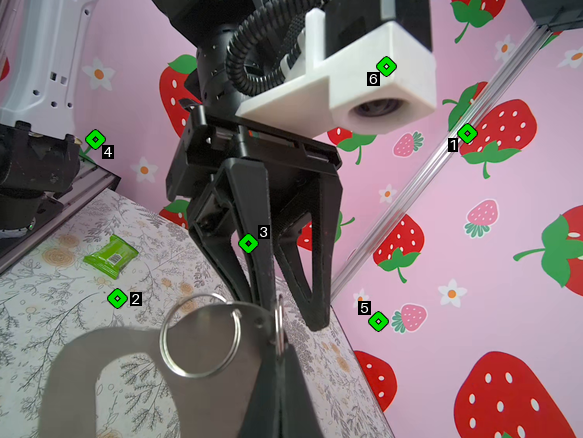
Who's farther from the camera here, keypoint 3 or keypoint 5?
I think keypoint 5.

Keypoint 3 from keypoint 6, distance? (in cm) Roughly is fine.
Somewhere around 8 cm.

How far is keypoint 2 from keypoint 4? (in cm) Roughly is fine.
Estimated: 41 cm.

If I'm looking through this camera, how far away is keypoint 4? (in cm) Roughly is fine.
Roughly 60 cm.

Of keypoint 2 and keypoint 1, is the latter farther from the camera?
yep

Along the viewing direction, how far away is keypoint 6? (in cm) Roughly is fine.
8 cm.

